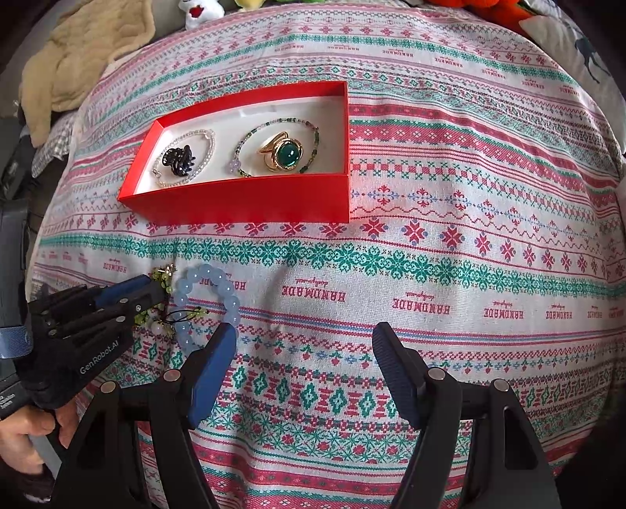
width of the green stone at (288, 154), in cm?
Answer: 1.5
